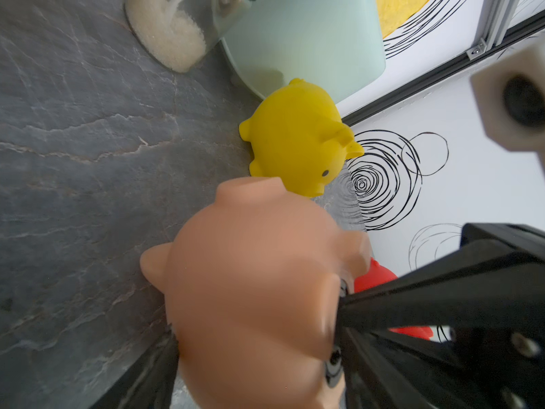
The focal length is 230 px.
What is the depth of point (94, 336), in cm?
11.0
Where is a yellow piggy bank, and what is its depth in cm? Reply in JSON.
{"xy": [295, 131], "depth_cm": 22.2}
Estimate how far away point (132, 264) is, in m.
0.133
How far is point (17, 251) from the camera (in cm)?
9.7
